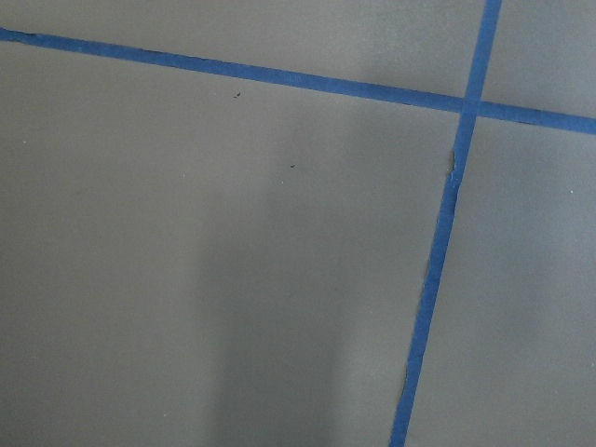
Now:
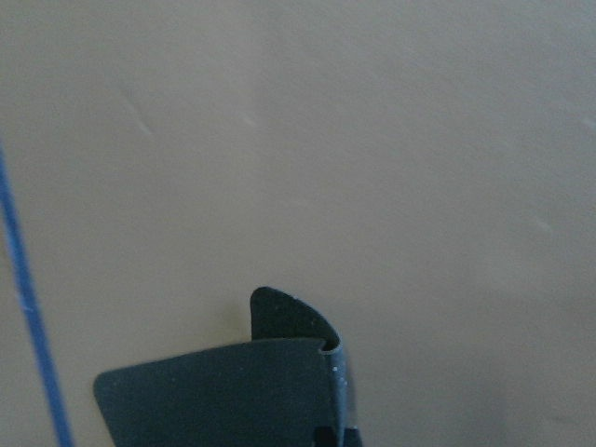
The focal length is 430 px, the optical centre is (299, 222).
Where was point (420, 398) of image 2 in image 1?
out of view
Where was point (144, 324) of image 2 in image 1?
out of view
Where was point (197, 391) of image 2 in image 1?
out of view
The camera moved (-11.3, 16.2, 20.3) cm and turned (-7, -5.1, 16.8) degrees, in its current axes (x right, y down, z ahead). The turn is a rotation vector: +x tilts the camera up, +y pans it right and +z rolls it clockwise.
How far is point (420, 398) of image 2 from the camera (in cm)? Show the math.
Match in image 1: out of view, so can't triangulate
Depth by eye ≈ 17.2 cm
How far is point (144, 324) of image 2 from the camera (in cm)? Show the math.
Match in image 1: out of view, so can't triangulate
Depth by eye ≈ 19.4 cm
